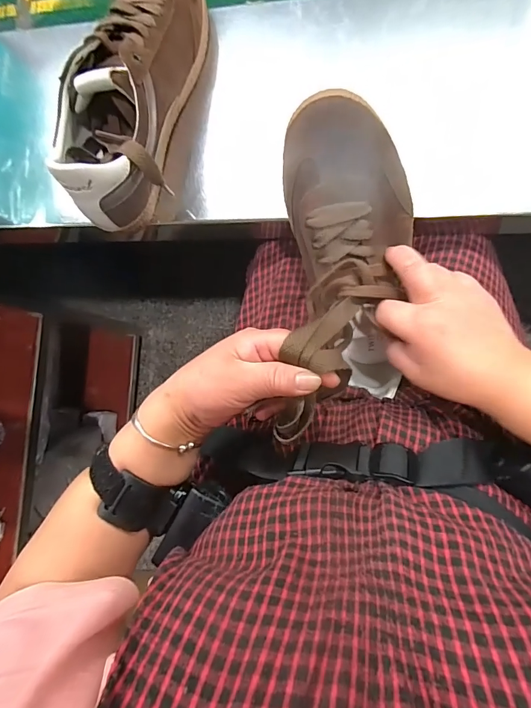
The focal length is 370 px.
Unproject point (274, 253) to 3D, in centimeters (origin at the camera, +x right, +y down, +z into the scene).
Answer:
(1.0, -11.0, 39.7)

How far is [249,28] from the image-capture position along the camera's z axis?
37.0cm

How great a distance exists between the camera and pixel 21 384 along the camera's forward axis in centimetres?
75.3

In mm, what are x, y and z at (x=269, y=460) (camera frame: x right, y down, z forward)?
(4, 89, 316)

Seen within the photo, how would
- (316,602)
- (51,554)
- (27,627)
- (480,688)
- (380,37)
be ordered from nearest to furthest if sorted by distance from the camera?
(480,688), (316,602), (27,627), (51,554), (380,37)

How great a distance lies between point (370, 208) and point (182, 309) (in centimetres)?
94.2

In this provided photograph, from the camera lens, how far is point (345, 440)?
0.995 feet

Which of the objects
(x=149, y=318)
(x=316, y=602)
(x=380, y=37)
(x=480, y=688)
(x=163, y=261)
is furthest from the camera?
(x=163, y=261)

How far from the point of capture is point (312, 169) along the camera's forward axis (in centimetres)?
26.8

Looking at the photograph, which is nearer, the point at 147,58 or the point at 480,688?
the point at 480,688

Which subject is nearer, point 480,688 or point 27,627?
point 480,688

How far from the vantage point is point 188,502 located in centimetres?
29.2

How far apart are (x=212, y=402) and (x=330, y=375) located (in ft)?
0.270

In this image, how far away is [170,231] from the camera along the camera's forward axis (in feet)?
4.130

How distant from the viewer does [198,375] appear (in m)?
0.261

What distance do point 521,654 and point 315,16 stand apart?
51.3cm

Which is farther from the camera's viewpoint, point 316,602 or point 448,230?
point 448,230

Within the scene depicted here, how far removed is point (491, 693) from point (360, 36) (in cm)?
49.4

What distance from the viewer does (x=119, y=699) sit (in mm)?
162

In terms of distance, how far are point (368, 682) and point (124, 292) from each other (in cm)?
127.7

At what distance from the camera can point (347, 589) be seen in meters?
0.186

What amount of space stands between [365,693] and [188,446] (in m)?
0.180

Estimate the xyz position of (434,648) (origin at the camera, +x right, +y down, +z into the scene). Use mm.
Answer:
(73, 127, 162)
